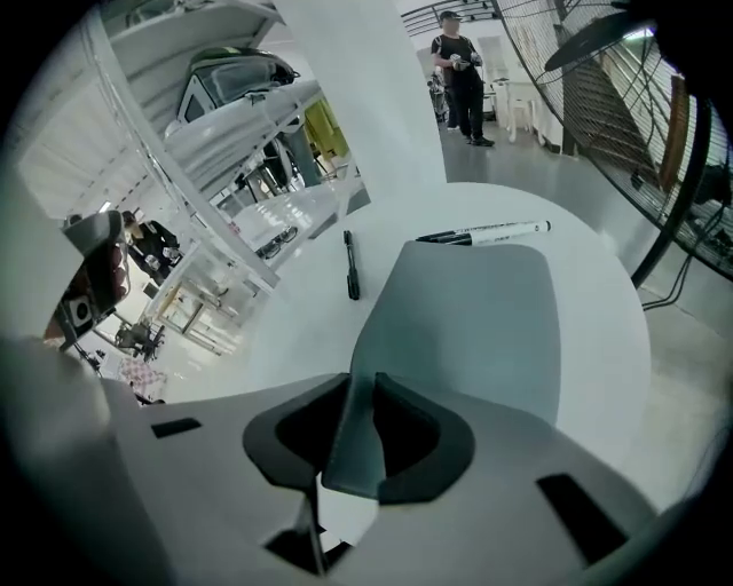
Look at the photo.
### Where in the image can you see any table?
x=299, y=321

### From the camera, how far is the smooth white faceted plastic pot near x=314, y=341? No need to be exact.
I can't find the smooth white faceted plastic pot in this picture.

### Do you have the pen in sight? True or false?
true

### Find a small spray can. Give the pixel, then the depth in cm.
No small spray can in view, so I can't say.

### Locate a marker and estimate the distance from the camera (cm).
x=487, y=232, 17 centimetres

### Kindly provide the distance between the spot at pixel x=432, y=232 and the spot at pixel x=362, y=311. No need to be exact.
14 centimetres

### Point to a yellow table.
There isn't a yellow table in this view.

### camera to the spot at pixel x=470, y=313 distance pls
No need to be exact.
13 centimetres

